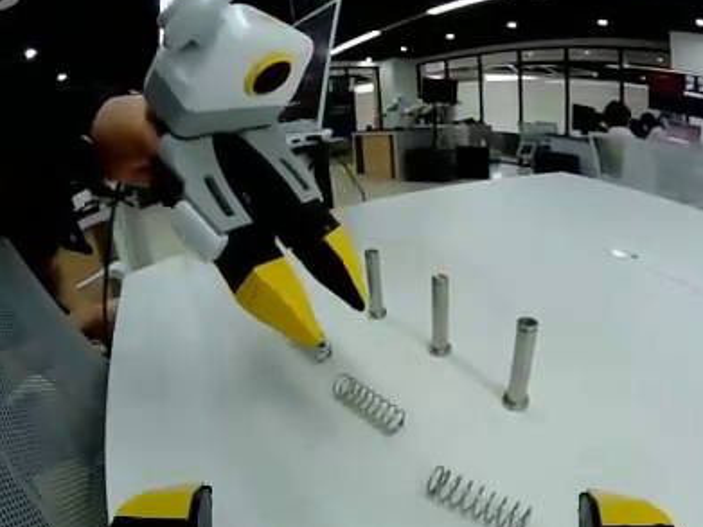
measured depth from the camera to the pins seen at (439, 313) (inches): 10
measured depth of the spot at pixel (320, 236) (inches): 8
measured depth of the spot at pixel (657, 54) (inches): 132
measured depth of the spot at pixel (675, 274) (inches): 14
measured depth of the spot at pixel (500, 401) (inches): 8
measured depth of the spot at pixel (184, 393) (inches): 10
